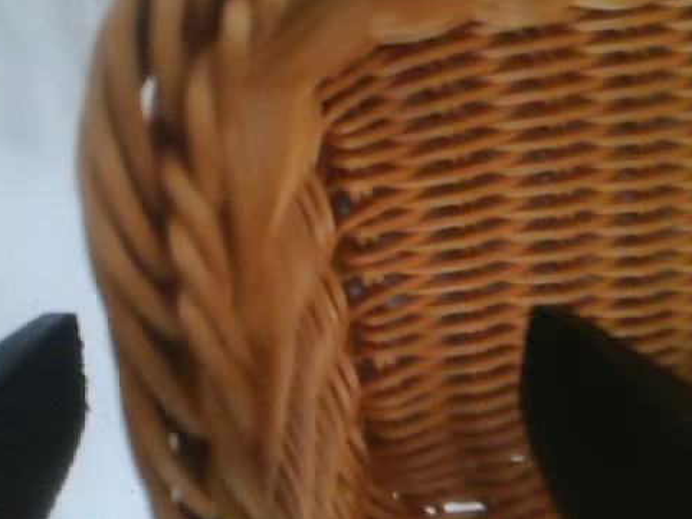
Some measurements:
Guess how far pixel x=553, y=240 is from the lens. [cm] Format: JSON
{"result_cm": 17.6}
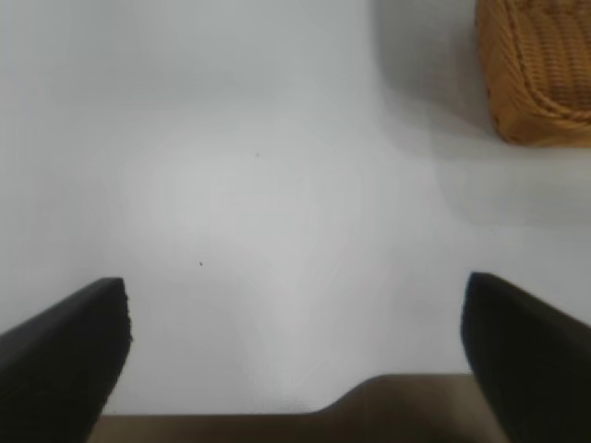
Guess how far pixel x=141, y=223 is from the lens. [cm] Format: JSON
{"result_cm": 34.6}
